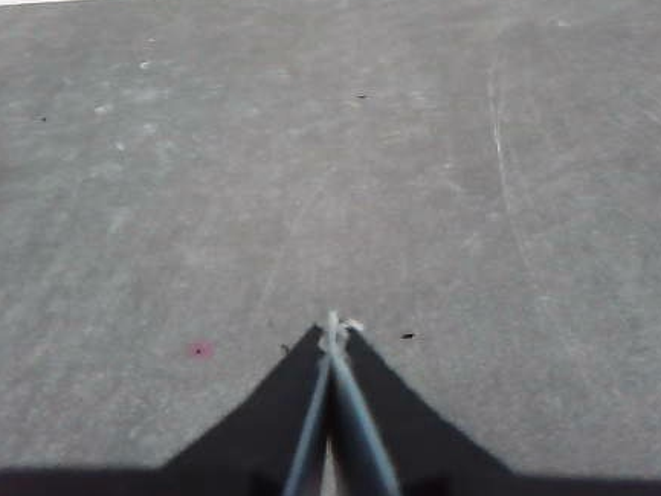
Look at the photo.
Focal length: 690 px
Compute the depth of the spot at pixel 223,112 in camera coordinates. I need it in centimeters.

47.7 cm.

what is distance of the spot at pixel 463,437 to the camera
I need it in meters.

0.090 m.

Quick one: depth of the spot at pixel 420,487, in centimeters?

6.9 cm.

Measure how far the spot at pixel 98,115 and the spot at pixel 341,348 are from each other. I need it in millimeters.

414 mm.

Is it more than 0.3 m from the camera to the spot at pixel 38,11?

Yes.

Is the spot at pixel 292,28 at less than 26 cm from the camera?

No.

